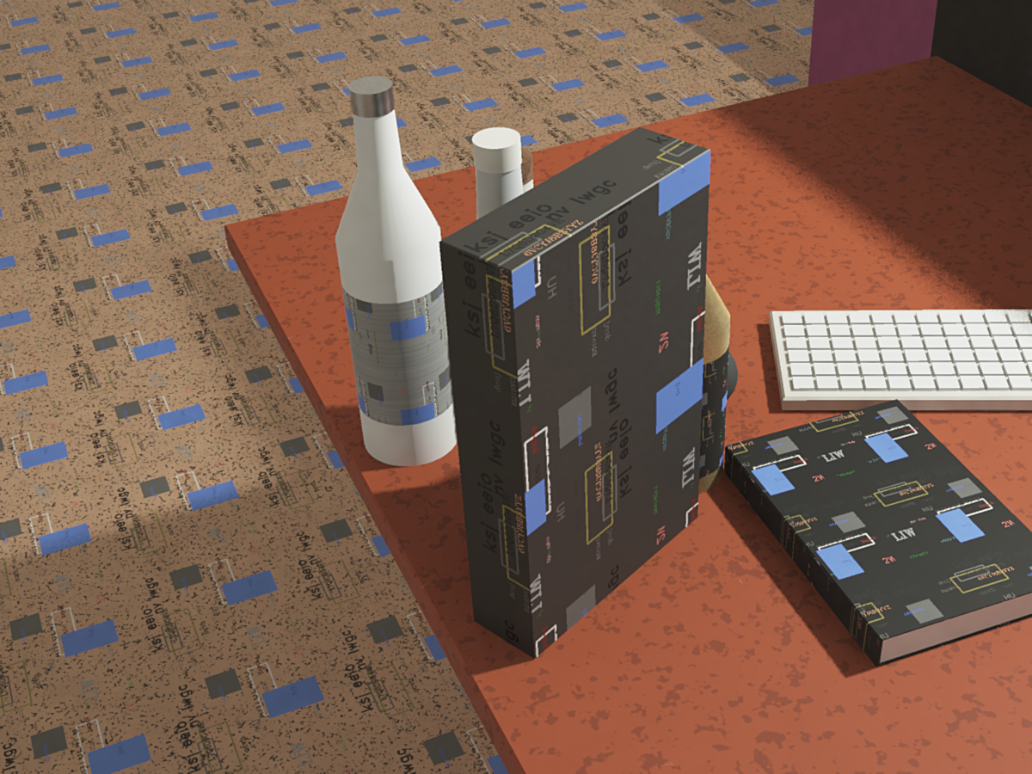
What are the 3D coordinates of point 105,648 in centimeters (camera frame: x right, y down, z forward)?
(-57.5, 36.5, 196.8)

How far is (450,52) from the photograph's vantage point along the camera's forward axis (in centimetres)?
365.3

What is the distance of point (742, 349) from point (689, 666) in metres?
0.37

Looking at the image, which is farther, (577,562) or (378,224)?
(378,224)

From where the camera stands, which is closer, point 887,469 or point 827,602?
point 827,602

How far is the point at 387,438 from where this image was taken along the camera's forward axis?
1085 millimetres

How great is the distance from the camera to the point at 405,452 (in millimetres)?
1090

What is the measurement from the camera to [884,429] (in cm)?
106.5

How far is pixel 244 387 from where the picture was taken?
97.14 inches

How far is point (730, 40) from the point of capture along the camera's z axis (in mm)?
3622

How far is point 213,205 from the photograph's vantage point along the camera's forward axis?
9.923ft

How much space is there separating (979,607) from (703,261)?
0.29 m

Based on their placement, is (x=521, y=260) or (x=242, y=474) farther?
(x=242, y=474)

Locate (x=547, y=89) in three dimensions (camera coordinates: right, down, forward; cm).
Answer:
(7.7, -72.8, 343.4)

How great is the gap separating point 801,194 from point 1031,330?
320 millimetres

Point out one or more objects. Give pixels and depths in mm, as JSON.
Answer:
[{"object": "box", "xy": [579, 380], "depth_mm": 842}]

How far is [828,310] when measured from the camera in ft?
4.01

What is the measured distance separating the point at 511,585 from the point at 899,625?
25.0 cm
